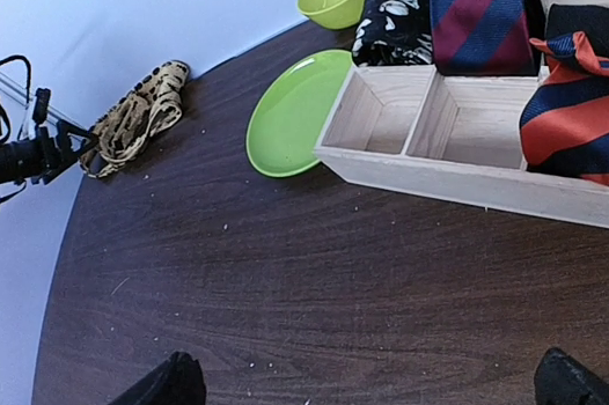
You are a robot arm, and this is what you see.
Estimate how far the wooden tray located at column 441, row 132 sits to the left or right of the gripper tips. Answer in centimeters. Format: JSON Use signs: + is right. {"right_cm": 5.7}
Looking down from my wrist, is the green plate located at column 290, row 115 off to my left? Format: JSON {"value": true}
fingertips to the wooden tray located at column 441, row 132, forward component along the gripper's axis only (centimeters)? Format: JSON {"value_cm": 21.1}
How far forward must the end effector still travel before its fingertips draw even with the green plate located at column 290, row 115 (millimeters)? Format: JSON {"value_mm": 337}
